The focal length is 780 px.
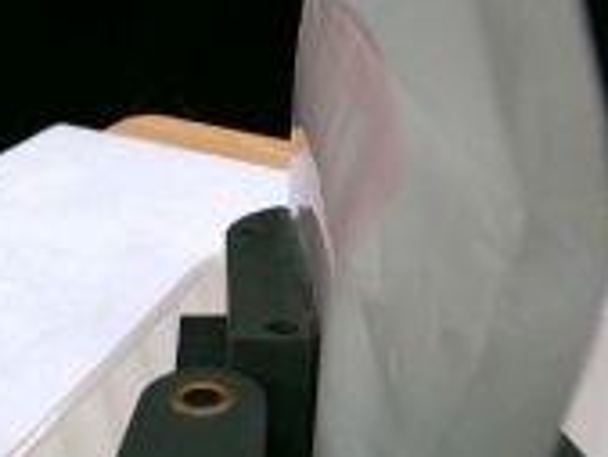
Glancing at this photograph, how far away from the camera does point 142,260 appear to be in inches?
14.82

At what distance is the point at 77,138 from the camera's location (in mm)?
500

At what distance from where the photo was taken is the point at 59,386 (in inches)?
11.88

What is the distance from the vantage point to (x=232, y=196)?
42.6 centimetres

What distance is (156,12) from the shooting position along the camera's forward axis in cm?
138.6

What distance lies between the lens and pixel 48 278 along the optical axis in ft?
1.198

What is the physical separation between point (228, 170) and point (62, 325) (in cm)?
15.2

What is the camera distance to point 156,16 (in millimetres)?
1387

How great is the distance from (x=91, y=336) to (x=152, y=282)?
0.044 m

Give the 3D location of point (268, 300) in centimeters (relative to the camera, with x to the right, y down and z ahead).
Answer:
(-0.4, 0.8, 9.0)

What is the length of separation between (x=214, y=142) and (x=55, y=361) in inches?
9.14

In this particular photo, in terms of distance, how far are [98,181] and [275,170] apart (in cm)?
10.2

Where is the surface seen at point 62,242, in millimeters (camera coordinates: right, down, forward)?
(-124, 7, 392)

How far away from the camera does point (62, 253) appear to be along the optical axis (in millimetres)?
383
